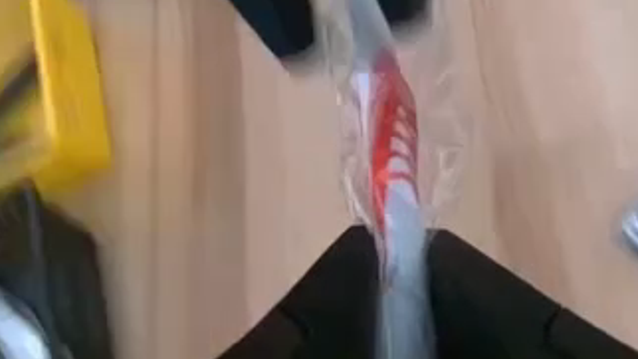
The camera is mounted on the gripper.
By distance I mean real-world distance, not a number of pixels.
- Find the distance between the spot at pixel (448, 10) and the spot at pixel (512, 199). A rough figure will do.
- About 9 cm, straight-line.
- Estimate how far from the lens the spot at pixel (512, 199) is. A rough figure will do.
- The depth is 25 cm.
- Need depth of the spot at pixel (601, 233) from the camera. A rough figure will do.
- It's roughly 23 cm from the lens.
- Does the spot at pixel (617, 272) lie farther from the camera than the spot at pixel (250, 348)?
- Yes
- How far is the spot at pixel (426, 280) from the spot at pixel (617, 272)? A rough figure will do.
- About 16 cm, straight-line.
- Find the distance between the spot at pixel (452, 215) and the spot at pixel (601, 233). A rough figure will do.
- Straight line: 6 cm.
